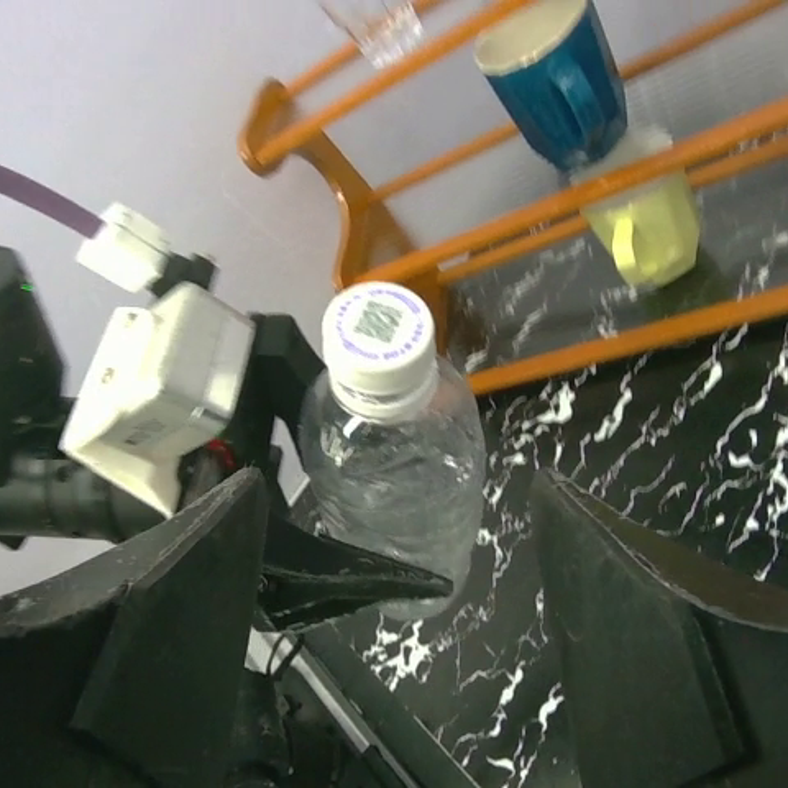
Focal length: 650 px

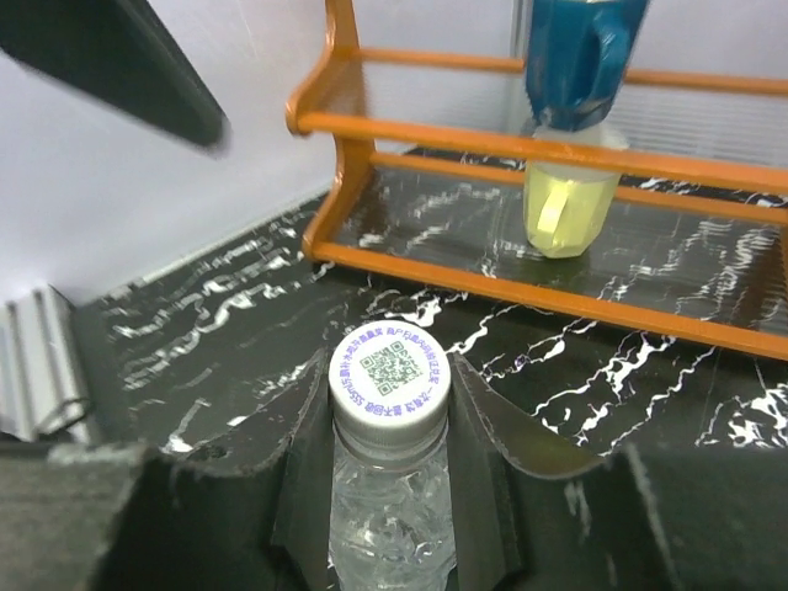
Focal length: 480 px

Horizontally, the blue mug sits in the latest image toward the right.
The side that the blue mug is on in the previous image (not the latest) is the right.
